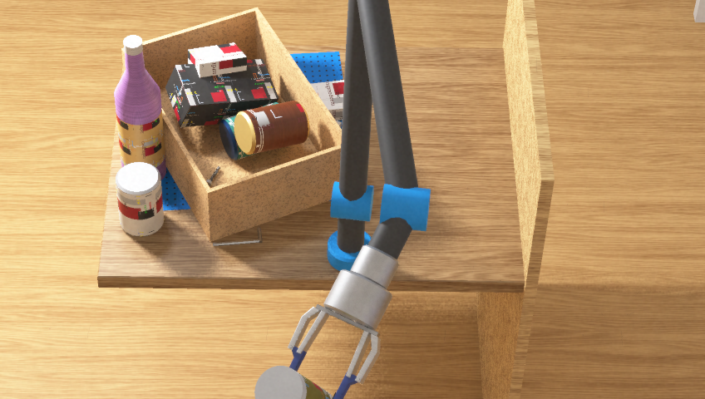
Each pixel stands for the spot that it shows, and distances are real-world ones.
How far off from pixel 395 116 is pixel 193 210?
0.664 meters

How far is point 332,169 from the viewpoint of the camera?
117.01 inches

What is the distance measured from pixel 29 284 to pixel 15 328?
12.1 centimetres

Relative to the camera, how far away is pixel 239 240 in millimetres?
2952

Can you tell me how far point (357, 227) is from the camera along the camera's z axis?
112.44 inches

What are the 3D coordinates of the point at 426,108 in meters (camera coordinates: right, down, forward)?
(0.132, -0.163, 3.185)

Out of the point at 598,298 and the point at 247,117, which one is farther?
the point at 598,298

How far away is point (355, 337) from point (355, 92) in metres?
1.113

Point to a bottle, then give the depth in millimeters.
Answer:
[139, 111], 2904 millimeters

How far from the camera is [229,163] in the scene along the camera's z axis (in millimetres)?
3075

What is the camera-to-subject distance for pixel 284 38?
14.180 ft

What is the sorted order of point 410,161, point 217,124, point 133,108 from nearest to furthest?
point 410,161
point 133,108
point 217,124

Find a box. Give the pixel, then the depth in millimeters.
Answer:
(218,60), 3063 millimeters

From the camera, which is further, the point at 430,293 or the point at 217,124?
the point at 430,293

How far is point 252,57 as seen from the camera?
10.663 ft

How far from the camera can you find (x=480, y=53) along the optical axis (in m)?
3.287

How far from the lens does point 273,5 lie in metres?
4.404

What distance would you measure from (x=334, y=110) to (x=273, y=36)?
16.8 cm

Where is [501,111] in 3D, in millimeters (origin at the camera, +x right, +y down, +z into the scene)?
(268, -157, 3184)
